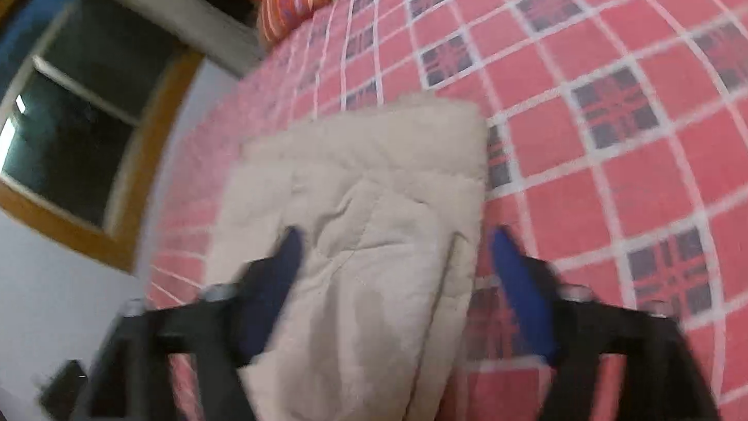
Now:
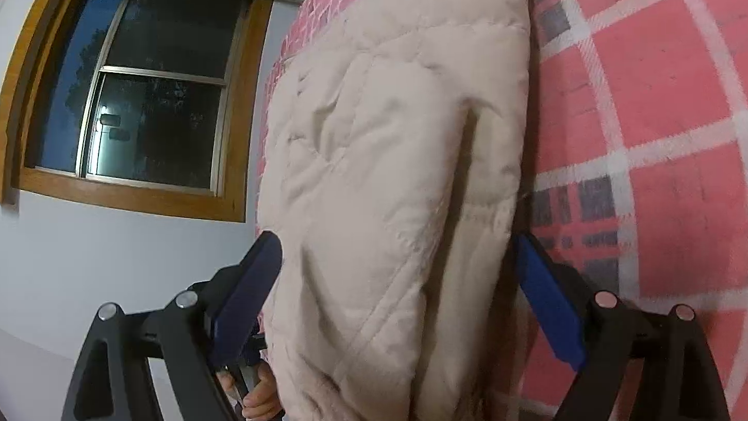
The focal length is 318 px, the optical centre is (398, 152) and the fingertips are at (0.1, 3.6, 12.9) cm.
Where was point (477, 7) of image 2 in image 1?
[457, 164]
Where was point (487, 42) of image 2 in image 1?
[462, 192]
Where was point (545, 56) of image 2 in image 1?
[487, 198]
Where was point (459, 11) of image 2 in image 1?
[443, 163]
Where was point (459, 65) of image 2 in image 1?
[441, 205]
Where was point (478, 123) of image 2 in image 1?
[454, 247]
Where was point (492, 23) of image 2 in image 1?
[466, 178]
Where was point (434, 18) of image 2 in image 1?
[423, 164]
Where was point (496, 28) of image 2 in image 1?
[469, 182]
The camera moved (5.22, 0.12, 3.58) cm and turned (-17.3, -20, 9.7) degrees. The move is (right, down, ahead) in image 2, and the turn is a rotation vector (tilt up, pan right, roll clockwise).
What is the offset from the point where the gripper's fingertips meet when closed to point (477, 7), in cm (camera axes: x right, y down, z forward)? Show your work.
Match in image 1: (457, 164)
Lens distortion: too large to triangulate
Depth ≈ 11.6 cm
Right of the camera ≈ 3.2 cm
Down from the camera ≈ -5.8 cm
From the fingertips = (right, down, depth) − fingertips = (3.2, -5.8, 11.6) − (0.1, 3.6, 12.9) = (3.1, -9.4, -1.3) cm
Is that point where the fingertips would close? no
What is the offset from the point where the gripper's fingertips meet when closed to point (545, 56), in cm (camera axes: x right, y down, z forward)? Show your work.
Match in image 1: (487, 198)
Lens distortion: too large to triangulate
Depth ≈ 11.4 cm
Right of the camera ≈ 5.9 cm
Down from the camera ≈ -3.8 cm
From the fingertips = (right, down, depth) − fingertips = (5.9, -3.8, 11.4) − (0.1, 3.6, 12.9) = (5.8, -7.4, -1.5) cm
Is that point where the fingertips would close? no
